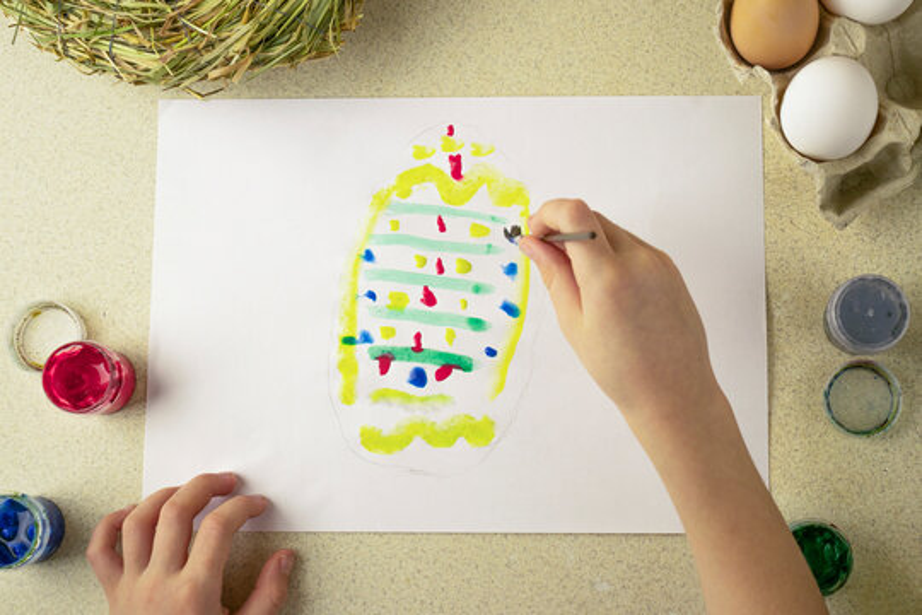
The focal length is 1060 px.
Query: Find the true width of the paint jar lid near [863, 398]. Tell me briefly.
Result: About 38 millimeters.
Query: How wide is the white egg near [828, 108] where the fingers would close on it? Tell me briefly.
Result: Looks like 45 millimeters.
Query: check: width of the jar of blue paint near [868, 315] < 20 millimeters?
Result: no
